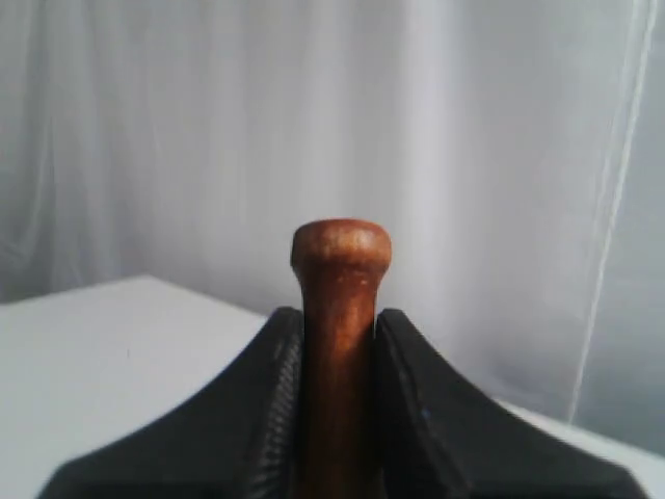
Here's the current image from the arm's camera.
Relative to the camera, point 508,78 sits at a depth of 57.8 centimeters.
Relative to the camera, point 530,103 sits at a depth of 57.0 centimeters.
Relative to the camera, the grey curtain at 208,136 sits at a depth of 90.8 centimeters.
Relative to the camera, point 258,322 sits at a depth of 77.6 centimeters.
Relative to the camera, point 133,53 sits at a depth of 103.2 centimeters.
